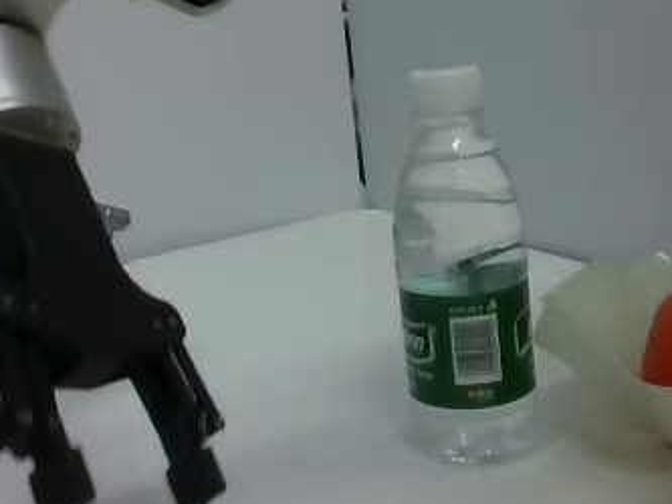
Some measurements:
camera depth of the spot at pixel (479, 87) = 532 millimetres.
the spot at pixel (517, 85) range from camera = 880 millimetres.
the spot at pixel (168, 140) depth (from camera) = 1004 millimetres.
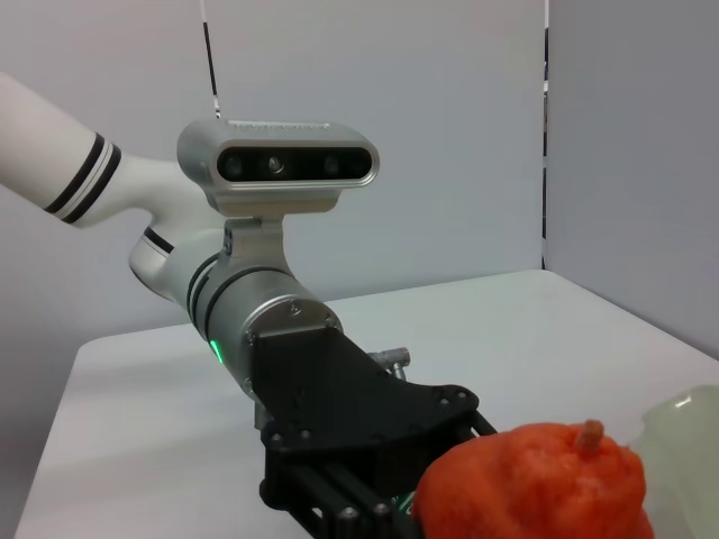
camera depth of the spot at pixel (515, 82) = 845 millimetres.
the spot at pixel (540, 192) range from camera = 897 millimetres.
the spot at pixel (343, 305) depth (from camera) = 845 millimetres.
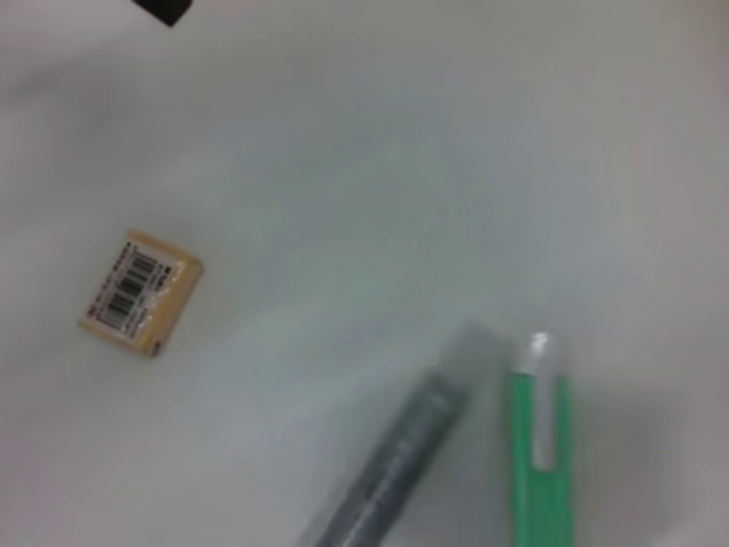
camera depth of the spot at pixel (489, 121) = 215 millimetres.
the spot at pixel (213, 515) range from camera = 195 millimetres.
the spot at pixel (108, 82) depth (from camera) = 225 millimetres.
